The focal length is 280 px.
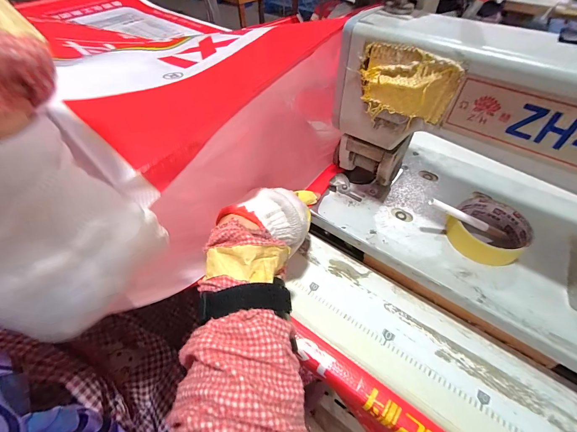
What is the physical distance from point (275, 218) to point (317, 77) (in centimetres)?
24.2

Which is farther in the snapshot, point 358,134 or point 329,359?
point 358,134

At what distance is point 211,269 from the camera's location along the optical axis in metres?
0.233

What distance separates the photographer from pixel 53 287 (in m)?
0.121

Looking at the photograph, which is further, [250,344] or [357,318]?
[357,318]

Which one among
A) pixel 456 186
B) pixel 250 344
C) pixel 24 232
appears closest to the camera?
pixel 24 232

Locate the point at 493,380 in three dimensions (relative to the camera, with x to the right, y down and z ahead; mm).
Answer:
(213, 171, 290)

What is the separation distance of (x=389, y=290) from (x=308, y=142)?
260 mm

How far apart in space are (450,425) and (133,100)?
44.3cm

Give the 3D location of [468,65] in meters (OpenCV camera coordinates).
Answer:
(0.145, -0.122, 0.226)

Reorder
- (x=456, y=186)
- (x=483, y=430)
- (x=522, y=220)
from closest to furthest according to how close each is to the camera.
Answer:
(x=483, y=430), (x=522, y=220), (x=456, y=186)

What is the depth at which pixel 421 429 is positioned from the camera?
26.0 cm

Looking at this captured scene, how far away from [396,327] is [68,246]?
32.2cm

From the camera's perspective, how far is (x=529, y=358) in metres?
0.305

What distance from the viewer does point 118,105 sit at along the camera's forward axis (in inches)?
11.05

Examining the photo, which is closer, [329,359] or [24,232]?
[24,232]

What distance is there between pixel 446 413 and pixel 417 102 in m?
0.295

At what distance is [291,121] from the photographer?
1.418 feet

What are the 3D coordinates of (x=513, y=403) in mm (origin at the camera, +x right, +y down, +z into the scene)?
(223, 186, 277)

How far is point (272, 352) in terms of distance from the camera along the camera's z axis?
0.616 ft

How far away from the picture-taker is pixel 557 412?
272 mm

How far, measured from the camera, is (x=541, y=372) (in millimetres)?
296

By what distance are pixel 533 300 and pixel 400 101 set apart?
0.812 ft
